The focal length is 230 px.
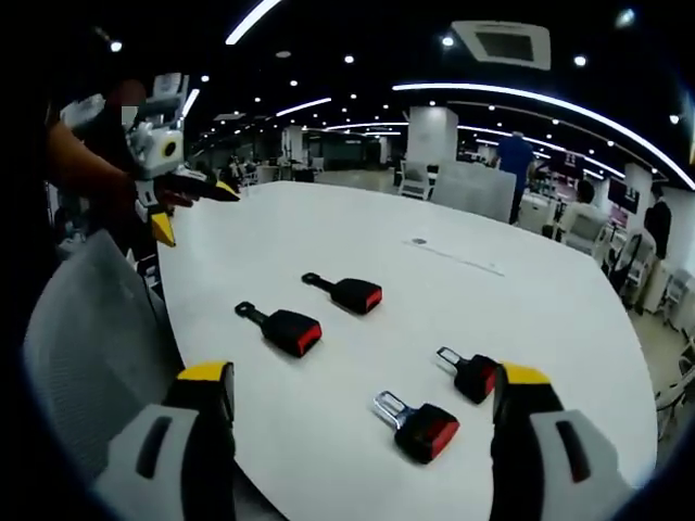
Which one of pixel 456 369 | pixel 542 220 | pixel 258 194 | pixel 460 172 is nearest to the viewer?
pixel 456 369

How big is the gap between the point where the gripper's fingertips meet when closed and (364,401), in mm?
115

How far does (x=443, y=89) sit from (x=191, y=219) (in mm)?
5206

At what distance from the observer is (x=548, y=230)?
191.0cm

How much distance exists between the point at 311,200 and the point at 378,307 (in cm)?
83.8

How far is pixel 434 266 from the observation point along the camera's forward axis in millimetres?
481

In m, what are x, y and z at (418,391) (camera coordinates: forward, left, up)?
(0.219, -0.070, -0.138)

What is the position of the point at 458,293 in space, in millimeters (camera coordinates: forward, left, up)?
(389, -191, -50)

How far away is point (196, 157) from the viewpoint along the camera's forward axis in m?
4.698

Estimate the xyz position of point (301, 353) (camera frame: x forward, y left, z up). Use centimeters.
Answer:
(25.4, 6.4, -10.3)

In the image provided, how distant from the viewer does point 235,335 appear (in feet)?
0.917

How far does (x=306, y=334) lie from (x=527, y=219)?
9.427 feet

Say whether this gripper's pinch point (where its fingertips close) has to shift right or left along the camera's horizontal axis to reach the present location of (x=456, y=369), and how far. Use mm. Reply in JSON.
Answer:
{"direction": "right", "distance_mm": 112}

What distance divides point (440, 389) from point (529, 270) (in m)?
0.468

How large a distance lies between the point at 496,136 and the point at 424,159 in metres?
2.450

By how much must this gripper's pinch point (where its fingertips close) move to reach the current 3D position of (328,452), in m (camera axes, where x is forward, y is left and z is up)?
(0.030, 0.028, -0.106)

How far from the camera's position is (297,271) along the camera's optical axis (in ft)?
1.463

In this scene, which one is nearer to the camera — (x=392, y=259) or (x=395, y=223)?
(x=392, y=259)

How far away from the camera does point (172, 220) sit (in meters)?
0.836

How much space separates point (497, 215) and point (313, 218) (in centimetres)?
87.6

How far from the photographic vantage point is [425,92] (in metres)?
3.914

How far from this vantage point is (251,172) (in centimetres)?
508.6

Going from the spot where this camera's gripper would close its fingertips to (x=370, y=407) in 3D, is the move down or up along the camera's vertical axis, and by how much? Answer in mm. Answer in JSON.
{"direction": "down", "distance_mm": 83}

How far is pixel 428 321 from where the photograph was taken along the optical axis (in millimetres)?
323

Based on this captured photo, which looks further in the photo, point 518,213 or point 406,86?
point 406,86

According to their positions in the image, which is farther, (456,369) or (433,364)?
(433,364)

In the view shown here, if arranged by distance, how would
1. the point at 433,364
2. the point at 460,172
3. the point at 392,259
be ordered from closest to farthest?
1. the point at 433,364
2. the point at 392,259
3. the point at 460,172
